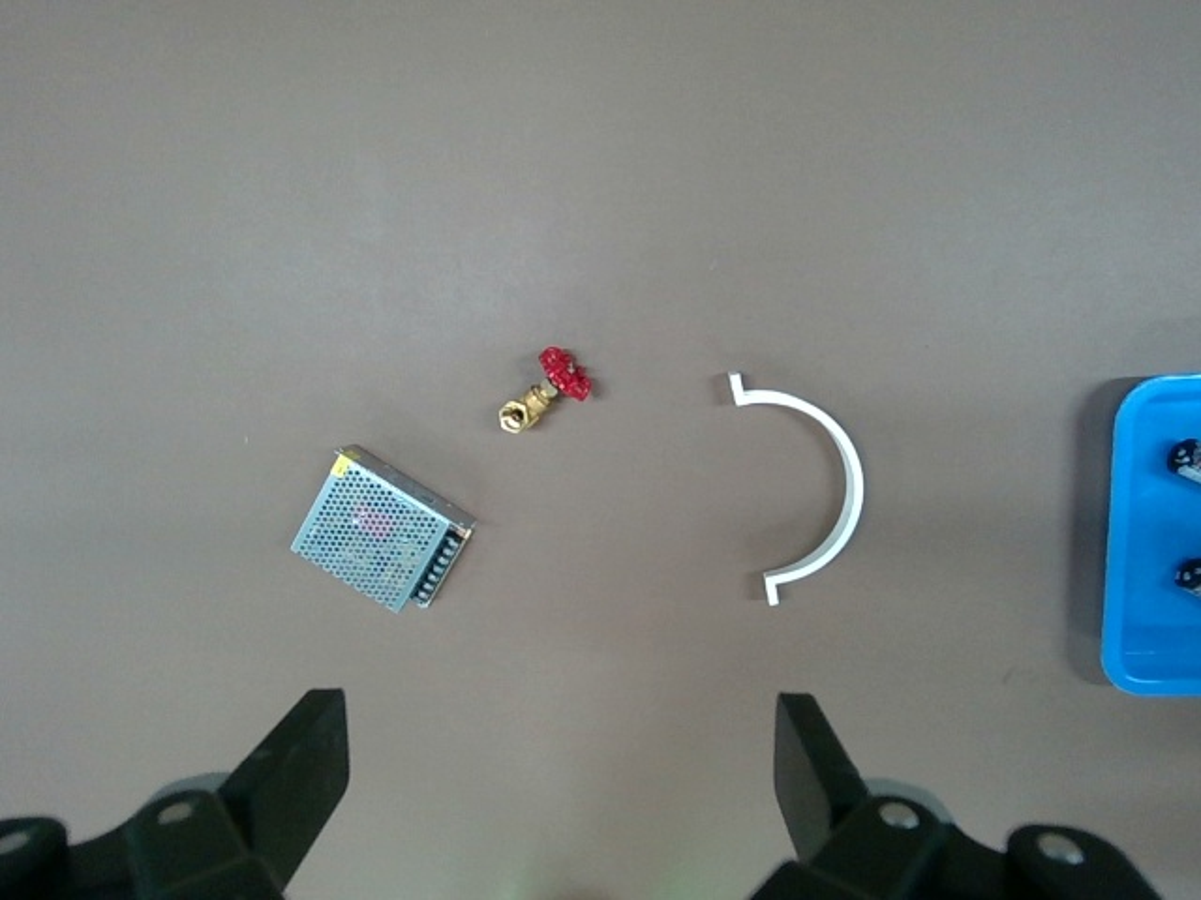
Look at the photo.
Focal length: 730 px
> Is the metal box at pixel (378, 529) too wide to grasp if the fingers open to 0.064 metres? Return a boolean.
True
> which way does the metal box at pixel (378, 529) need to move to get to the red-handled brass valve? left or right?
right
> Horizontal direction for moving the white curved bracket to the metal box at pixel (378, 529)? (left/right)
left
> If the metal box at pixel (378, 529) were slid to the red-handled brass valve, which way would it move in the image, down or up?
up
